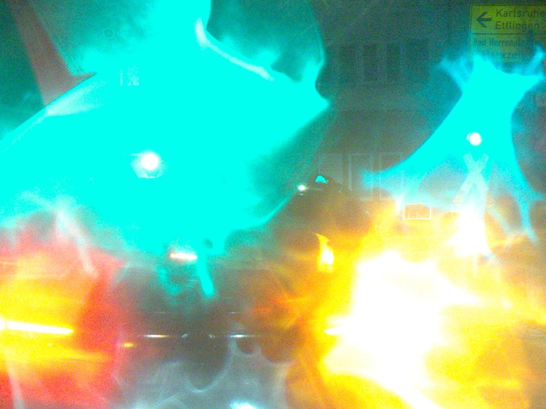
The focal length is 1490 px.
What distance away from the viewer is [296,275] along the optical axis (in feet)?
15.8

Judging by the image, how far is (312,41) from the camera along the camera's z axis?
49.1 metres

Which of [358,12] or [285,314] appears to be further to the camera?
[358,12]

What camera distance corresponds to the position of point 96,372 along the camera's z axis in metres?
4.83

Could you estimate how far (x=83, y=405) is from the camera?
15.9 feet

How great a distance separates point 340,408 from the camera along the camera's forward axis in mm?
4876

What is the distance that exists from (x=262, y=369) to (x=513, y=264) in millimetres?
22095

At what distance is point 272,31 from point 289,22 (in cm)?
66

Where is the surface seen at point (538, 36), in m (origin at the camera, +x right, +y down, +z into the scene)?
(4.67, -2.94, 26.39)

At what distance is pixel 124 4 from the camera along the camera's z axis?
5032 cm

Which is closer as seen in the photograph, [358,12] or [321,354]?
[321,354]

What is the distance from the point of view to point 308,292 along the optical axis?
4.80 m

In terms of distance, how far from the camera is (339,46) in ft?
161

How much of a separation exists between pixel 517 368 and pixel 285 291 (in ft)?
24.9

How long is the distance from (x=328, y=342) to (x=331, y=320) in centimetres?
10

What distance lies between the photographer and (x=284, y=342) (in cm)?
491

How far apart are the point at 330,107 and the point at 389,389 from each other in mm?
44365

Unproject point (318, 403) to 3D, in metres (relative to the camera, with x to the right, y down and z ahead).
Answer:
(0.15, 0.64, 4.85)

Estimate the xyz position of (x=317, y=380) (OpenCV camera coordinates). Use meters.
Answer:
(0.15, 0.57, 4.88)

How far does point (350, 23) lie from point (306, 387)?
44700 mm

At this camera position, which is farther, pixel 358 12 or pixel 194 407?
pixel 358 12
